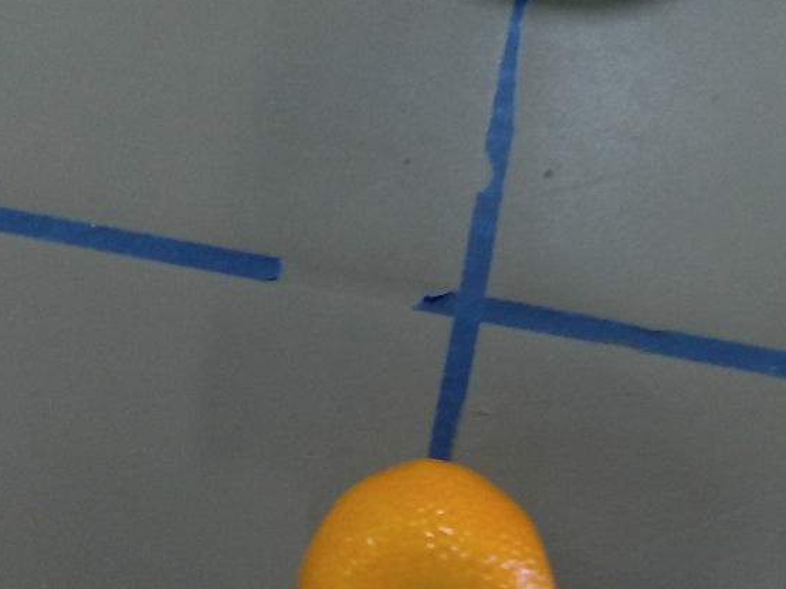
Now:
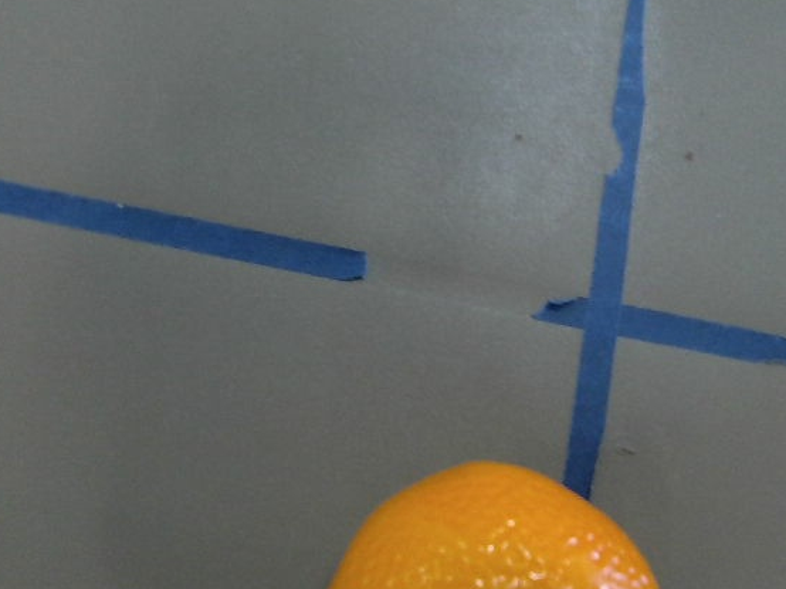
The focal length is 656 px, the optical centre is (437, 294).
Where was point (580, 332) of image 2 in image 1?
[451, 320]
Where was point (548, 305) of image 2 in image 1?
[425, 298]
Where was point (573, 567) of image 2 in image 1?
[389, 492]
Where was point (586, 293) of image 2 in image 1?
[457, 288]
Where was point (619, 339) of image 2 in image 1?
[481, 325]
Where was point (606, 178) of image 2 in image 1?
[478, 193]
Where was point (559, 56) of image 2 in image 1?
[444, 91]
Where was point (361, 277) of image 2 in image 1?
[276, 278]
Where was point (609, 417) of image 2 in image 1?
[470, 387]
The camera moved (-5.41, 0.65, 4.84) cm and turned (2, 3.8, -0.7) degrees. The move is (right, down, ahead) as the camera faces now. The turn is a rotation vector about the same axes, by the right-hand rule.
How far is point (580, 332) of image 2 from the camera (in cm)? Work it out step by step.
Match in image 1: (451, 320)
Lens distortion: small
With the camera's turn undone = (451, 320) rotated by (-2, -3.8, 0.7) degrees = (407, 343)
Parallax in x = 407 - 580 = -173 px
Pixels from centre = 407 - 437 = -30 px
Depth = (focal length · move right - pixels from centre · move ahead) / parallax = (656 · (-5.41) - (-30) · 4.84) / (-173) = (-3548.96 - (-145.2)) / (-173) = -3403.76 / (-173) = 19.7 cm
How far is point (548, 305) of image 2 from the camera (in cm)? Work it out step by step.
Match in image 1: (425, 298)
Lens distortion: small
With the camera's turn undone = (425, 298) rotated by (-2, -3.8, 0.7) degrees = (381, 321)
Parallax in x = 381 - 548 = -167 px
Pixels from centre = 381 - 437 = -56 px
Depth = (focal length · move right - pixels from centre · move ahead) / parallax = (656 · (-5.41) - (-56) · 4.84) / (-167) = (-3548.96 - (-271.04)) / (-167) = -3277.92 / (-167) = 19.6 cm
